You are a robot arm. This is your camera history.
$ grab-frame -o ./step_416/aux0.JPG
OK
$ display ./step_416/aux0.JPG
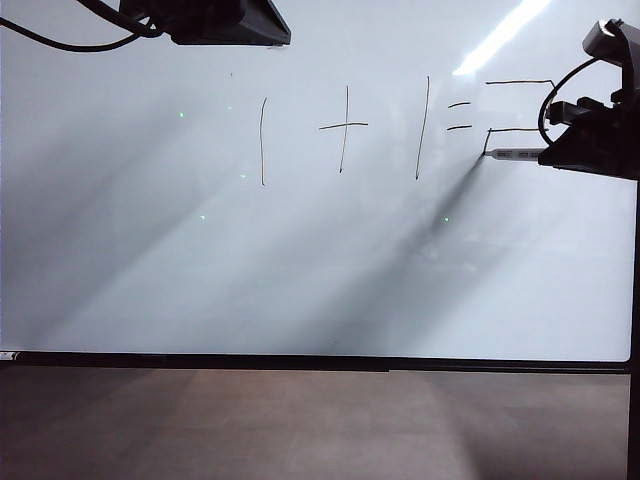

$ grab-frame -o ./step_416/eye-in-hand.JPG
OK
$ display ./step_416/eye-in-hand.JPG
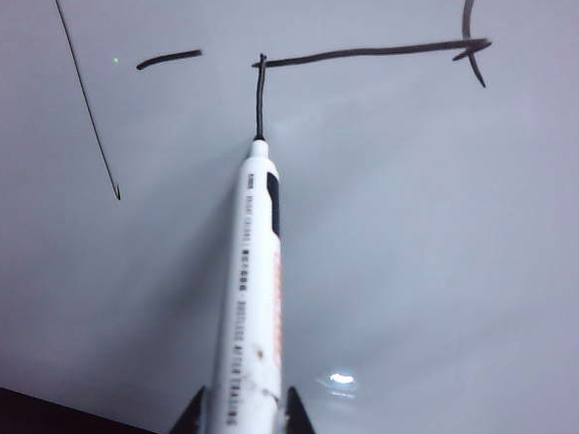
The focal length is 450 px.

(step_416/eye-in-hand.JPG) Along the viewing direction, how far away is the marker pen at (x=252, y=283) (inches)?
The range from the camera to the marker pen at (x=252, y=283) is 4.5 inches.
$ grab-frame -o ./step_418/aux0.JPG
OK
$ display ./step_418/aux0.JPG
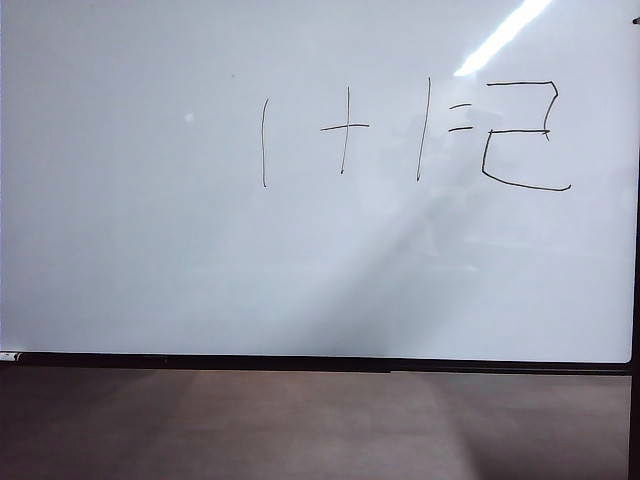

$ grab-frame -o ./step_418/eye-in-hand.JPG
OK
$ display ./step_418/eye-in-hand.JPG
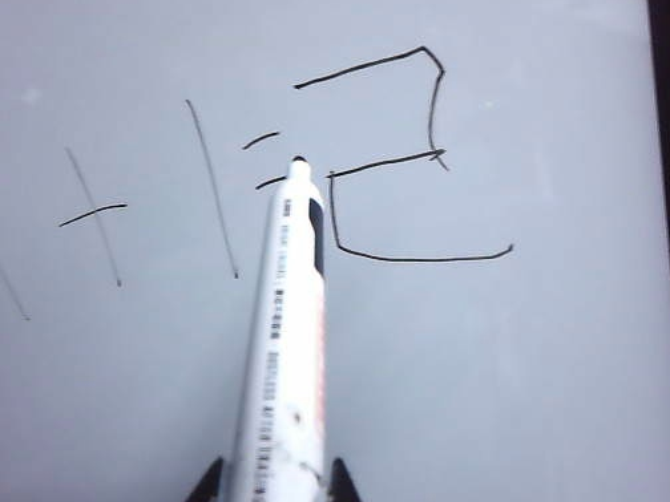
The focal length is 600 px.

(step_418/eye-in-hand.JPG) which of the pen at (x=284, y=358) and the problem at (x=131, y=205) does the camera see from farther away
For the pen at (x=284, y=358) versus the problem at (x=131, y=205), the deeper object is the problem.
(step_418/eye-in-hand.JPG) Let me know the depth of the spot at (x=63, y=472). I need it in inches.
The spot at (x=63, y=472) sits 21.9 inches from the camera.
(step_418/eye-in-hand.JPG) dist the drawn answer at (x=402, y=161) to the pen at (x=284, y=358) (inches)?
The 3D distance between the drawn answer at (x=402, y=161) and the pen at (x=284, y=358) comes to 10.6 inches.
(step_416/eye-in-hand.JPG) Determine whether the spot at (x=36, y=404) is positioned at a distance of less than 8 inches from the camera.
no
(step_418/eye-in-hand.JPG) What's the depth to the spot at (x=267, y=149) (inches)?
Relative to the camera, the spot at (x=267, y=149) sits at a depth of 14.9 inches.
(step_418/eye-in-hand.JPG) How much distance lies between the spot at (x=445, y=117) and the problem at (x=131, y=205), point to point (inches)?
The spot at (x=445, y=117) and the problem at (x=131, y=205) are 8.8 inches apart.
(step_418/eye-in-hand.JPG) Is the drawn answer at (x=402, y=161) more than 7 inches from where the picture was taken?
yes
